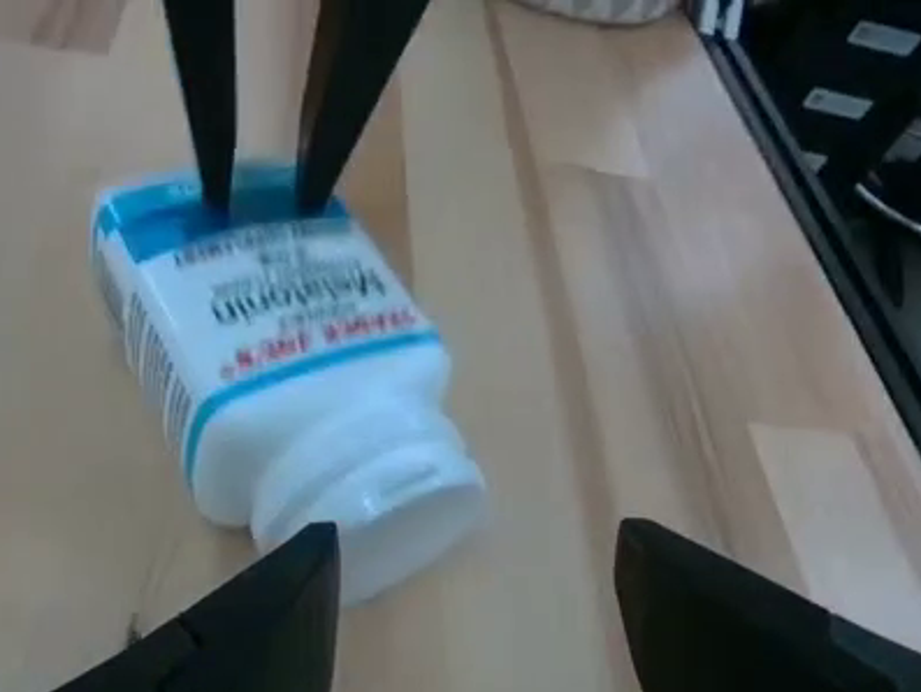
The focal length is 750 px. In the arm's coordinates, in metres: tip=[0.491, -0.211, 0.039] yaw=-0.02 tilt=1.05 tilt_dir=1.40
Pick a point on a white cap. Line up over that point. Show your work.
White cap: at (379, 474)
Spot straight below the gripper: (410, 658)
Offset right in the image ≈ -0.014 m
Offset up in the image ≈ 0.014 m
Image right, in the arm's axes = (cos(yaw), sin(yaw)) = (cos(-0.02), sin(-0.02)) = (1.000, -0.020)
Image up, in the arm's axes = (-sin(yaw), cos(yaw)) = (0.020, 1.000)
Move = offset right · image right + offset up · image up = -0.014 · (1.000, -0.020) + 0.014 · (0.020, 1.000) = (-0.014, 0.014) m
Goal = tip + move = (0.491, -0.211) + (-0.014, 0.014) = (0.477, -0.197) m
Length of the move = √((-0.014)² + 0.014²) = 0.01980 m
Lined up to begin with (within 0.02 m)? 0.01980 < 0.02, so yes
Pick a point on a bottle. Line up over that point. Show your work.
Bottle: at (286, 351)
Spot straight below the gripper: (410, 658)
Offset right in the image ≈ -0.032 m
Offset up in the image ≈ 0.033 m
Image right, in the arm's axes = (cos(yaw), sin(yaw)) = (cos(-0.02), sin(-0.02)) = (1.000, -0.020)
Image up, in the arm's axes = (-sin(yaw), cos(yaw)) = (0.020, 1.000)
Move = offset right · image right + offset up · image up = -0.032 · (1.000, -0.020) + 0.033 · (0.020, 1.000) = (-0.031, 0.034) m
Goal = tip + move = (0.491, -0.211) + (-0.031, 0.034) = (0.460, -0.177) m
Length of the move = √((-0.031)² + 0.034²) = 0.046 m
Lined up to begin with (within 0.02 m)? 0.046 ≥ 0.02, so no
